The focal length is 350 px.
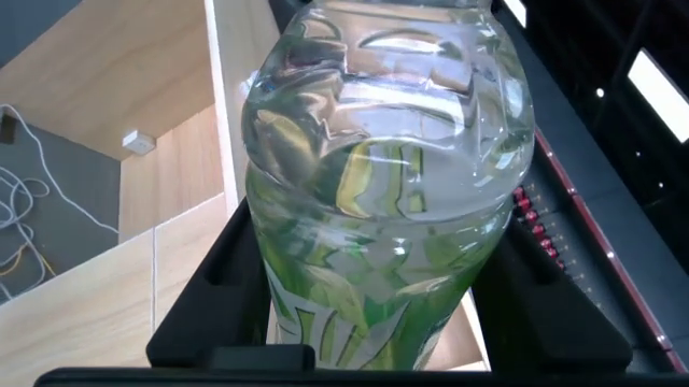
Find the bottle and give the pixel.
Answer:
(376,215)

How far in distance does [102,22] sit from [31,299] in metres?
0.752

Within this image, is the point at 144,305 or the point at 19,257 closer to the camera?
the point at 144,305

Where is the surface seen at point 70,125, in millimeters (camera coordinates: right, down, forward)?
(-931, -233, 1205)

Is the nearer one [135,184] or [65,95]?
[65,95]

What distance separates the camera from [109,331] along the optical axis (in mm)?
480

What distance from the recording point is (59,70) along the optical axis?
1.043m

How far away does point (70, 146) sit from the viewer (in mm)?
1292

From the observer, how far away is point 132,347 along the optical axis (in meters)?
0.445

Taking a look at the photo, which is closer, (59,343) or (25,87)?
(59,343)

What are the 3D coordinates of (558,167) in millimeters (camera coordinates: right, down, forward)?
(1266, -150, 2034)

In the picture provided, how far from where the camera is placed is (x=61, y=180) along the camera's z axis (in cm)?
121.4

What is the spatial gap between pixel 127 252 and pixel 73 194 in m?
0.942

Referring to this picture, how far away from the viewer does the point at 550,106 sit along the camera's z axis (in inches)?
87.00

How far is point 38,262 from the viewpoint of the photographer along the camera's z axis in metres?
1.042

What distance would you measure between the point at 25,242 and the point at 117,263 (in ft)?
2.612

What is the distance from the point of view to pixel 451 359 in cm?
70.6

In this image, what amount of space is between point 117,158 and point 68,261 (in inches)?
17.87
